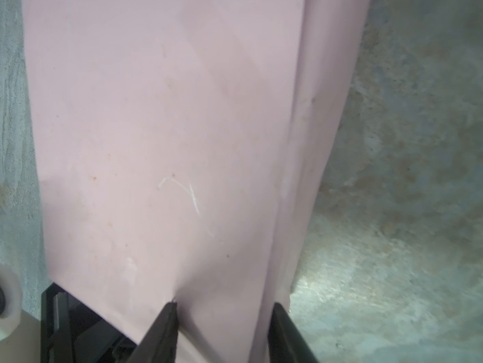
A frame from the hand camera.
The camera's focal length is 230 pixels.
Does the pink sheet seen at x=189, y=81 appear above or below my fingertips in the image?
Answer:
In the image, the pink sheet seen at x=189, y=81 is above the fingertips.
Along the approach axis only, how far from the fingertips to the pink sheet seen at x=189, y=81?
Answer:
Estimated 1.8 cm.
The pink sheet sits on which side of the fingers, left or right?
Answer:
That's left.
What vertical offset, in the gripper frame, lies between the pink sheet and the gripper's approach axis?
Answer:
That's 8.2 cm up, gripper frame.
